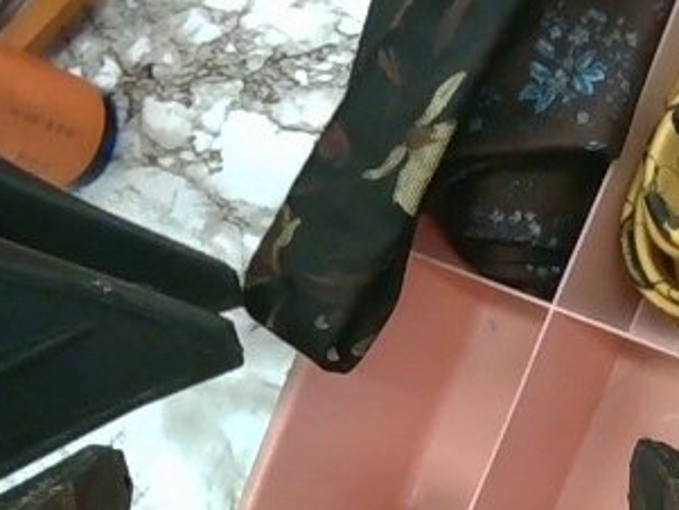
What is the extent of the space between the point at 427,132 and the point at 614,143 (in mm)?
50

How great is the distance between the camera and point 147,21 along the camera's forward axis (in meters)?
0.476

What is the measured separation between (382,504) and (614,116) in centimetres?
16.0

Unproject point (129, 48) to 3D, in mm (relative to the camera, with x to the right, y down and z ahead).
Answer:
(-107, -105, 479)

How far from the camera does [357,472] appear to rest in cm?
29.4

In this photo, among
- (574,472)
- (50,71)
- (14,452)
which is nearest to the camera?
(14,452)

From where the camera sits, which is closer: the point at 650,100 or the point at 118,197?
the point at 650,100

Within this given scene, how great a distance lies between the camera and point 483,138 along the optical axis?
0.237 metres

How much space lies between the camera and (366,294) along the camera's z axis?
0.228 metres

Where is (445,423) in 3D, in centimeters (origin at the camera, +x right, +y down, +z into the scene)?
(3.9, 6.2, 32.3)

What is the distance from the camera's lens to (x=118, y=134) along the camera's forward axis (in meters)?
0.471

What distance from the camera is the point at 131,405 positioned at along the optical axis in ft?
0.700

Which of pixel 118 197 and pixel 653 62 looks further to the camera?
pixel 118 197

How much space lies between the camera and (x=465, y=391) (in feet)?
1.051

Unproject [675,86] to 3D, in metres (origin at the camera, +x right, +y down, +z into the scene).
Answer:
(0.087, -0.044, 0.229)

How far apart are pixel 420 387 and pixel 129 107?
24.3 centimetres

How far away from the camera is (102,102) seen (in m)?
0.466

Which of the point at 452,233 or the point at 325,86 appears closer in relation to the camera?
the point at 452,233

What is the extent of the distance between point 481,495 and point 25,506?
0.515 ft

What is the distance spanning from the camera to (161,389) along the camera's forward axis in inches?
8.42

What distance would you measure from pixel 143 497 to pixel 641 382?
0.241 m

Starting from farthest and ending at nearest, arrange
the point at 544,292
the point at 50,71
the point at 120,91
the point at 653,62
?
1. the point at 120,91
2. the point at 50,71
3. the point at 544,292
4. the point at 653,62

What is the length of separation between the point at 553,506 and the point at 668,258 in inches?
3.97
